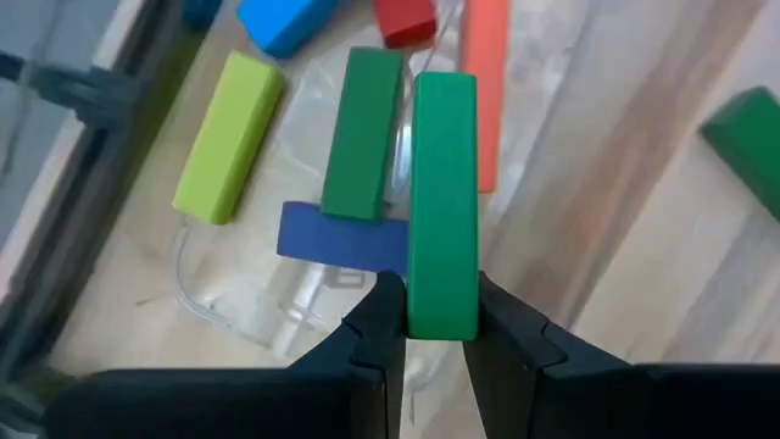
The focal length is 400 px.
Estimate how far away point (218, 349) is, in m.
0.198
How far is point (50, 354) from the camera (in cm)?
20.4
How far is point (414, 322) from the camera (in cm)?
8.0
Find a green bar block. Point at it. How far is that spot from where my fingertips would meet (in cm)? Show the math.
Where the fingertips would meet: at (430, 292), depth ≈ 11.0 cm
Green bar block: at (443, 227), depth ≈ 8.5 cm
Ahead = object depth − fingertip depth = 8.5 − 11.0 = -2.5 cm
Right of the fingertips ≈ 0.0 cm
Down from the fingertips ≈ -1.8 cm
Straight-line distance = √(ahead² + right² + down²) = √((-2.5)² + 0.0² + (-1.8)²) = 3.1 cm
